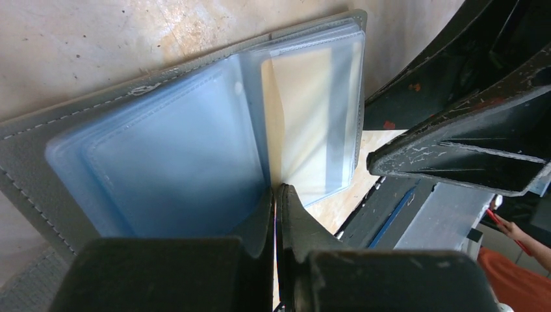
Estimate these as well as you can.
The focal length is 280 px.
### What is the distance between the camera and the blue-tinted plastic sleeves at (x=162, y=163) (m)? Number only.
0.098

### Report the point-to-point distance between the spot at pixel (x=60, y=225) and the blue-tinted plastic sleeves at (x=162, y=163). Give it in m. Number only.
0.037

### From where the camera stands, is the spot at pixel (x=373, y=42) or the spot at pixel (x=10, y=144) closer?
spot at pixel (x=10, y=144)

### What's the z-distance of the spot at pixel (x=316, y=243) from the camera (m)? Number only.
0.079

